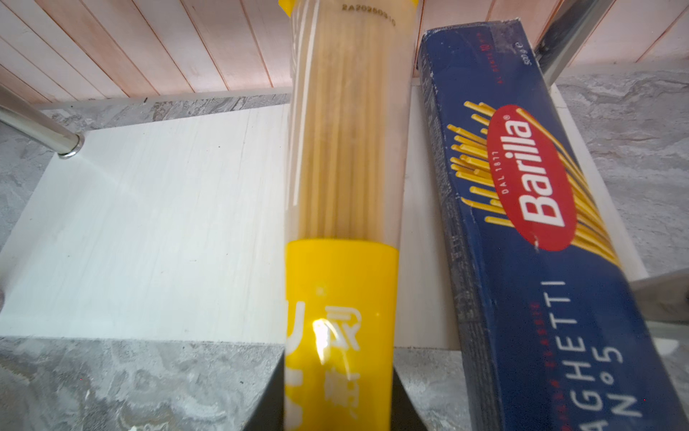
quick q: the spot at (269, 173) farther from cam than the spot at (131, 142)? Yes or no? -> No
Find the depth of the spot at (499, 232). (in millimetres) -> About 122 millimeters
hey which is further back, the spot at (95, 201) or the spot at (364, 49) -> The spot at (95, 201)
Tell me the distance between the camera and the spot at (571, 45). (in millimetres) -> About 156 millimeters
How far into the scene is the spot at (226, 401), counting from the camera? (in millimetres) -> About 205 millimeters
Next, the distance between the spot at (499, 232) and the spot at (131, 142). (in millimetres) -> About 334 millimeters
